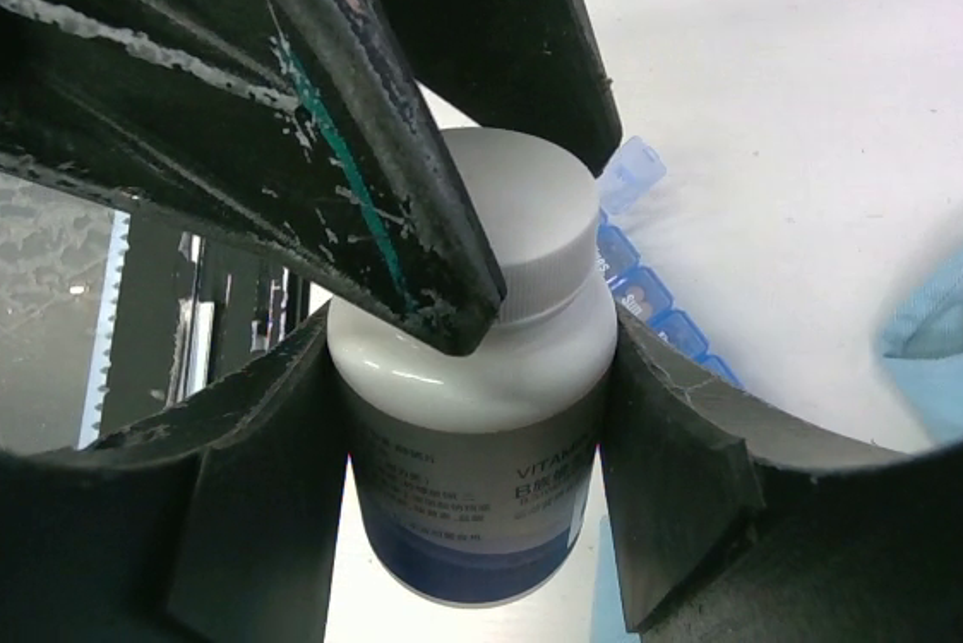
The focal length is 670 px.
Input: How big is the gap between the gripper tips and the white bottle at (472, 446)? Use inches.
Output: Around 2.1 in, I'd say.
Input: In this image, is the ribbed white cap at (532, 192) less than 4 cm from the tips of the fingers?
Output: no
